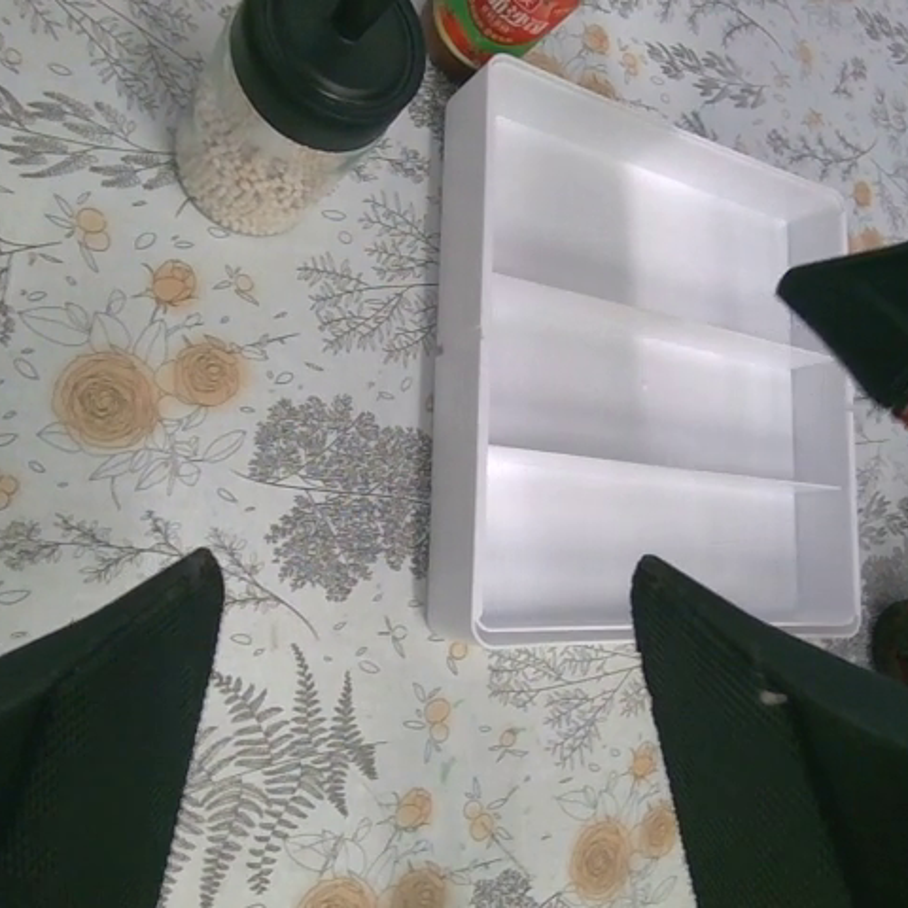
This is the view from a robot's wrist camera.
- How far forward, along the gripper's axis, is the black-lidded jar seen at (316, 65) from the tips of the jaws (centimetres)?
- About 17.9 centimeters along the axis.
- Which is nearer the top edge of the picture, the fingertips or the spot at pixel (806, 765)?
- The fingertips are closer to the top edge than the spot at pixel (806, 765).
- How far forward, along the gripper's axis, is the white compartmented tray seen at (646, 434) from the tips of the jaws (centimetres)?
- About 22.5 centimeters along the axis.
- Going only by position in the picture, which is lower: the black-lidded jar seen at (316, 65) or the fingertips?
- The fingertips are lower in the picture.
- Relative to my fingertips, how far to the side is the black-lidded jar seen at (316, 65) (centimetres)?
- From here, 3.7 centimeters to the left.
